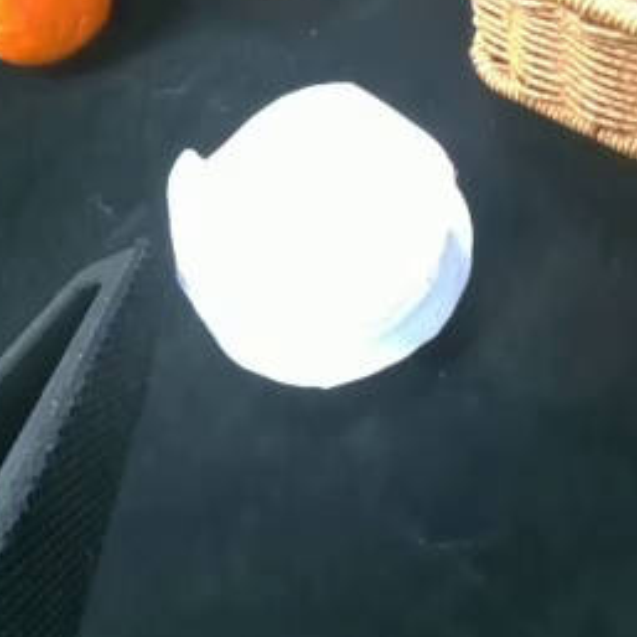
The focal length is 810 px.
estimated width of the roll at x=320, y=234	9.9 centimeters
the roll at x=320, y=234 z distance from camera	26.9 centimeters
